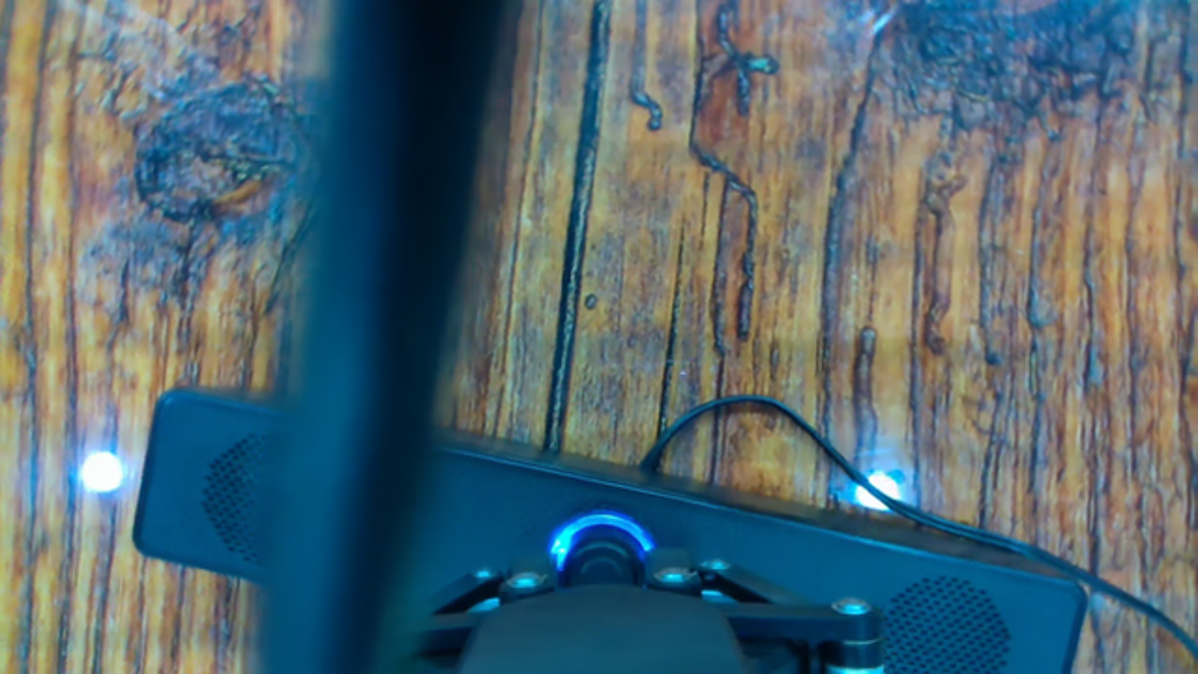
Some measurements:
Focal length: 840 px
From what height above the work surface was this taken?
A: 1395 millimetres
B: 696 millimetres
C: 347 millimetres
C
